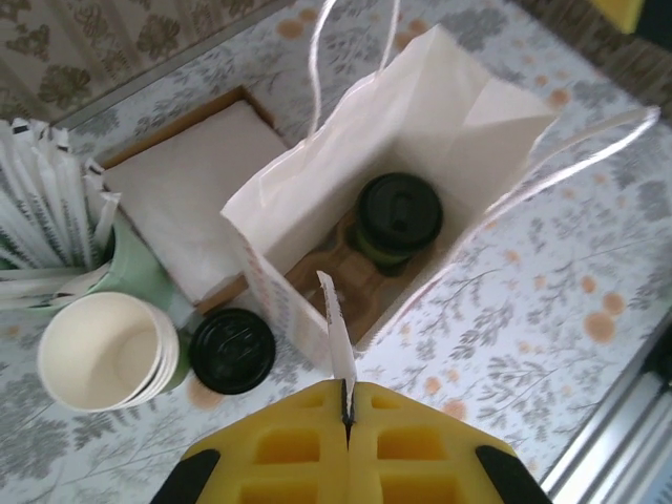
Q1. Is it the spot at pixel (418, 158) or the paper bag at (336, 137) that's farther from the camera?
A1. The spot at pixel (418, 158)

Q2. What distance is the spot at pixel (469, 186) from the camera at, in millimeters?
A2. 386 mm

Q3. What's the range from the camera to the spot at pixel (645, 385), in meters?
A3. 0.495 m

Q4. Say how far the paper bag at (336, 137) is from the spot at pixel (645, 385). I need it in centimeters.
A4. 49.2 cm

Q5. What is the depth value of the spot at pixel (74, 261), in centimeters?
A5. 38.0 cm

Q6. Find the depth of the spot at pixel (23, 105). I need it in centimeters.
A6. 51.2 cm

